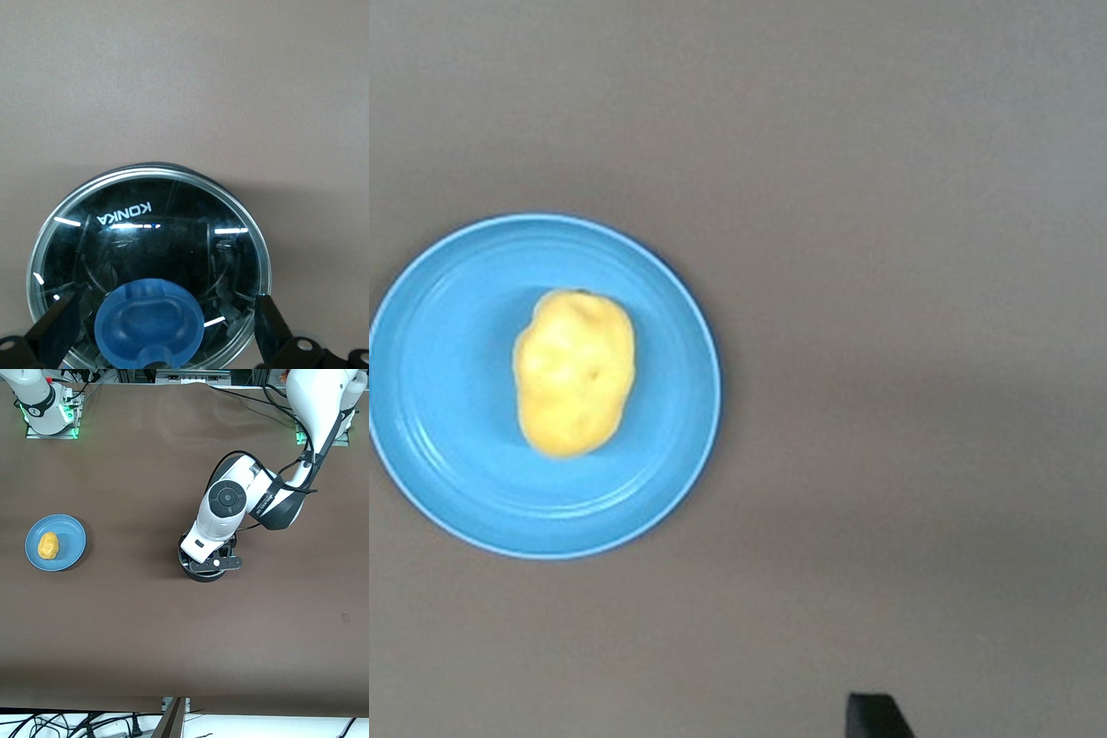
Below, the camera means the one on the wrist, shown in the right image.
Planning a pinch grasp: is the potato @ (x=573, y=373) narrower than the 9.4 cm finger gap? Yes.
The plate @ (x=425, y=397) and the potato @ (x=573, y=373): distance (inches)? 4.2 in.
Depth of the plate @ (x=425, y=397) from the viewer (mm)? 531 mm.
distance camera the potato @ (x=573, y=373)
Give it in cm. 47.5 cm.
